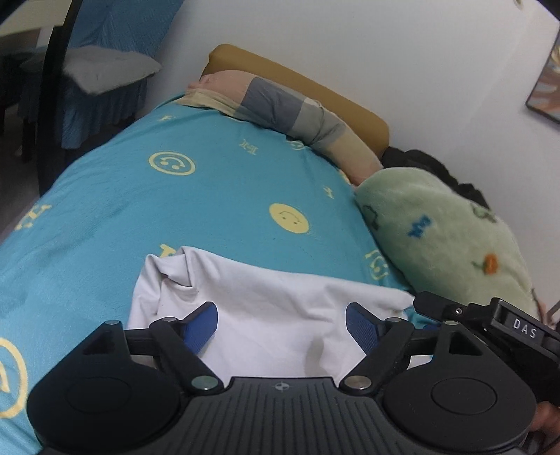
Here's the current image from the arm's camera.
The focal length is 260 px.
Camera-wise, the spot at pixel (x=147, y=183) or the spot at pixel (x=414, y=93), which is closer?

the spot at pixel (x=147, y=183)

Camera-wise, the spot at pixel (x=405, y=240) or the spot at pixel (x=191, y=30), which is closer?

the spot at pixel (x=405, y=240)

Camera-wise, the spot at pixel (x=476, y=267) or the spot at pixel (x=439, y=55), which is closer?

the spot at pixel (x=476, y=267)

need distance the spot at pixel (x=439, y=55) to the spot at pixel (x=167, y=172)
A rough figure will do.

126 cm

So how far is the spot at pixel (x=414, y=93) from the spot at pixel (x=191, y=30)? A rough figure will do.

104 cm

Distance of the spot at pixel (x=167, y=172) from the lens? A rough figure will do.

34 cm

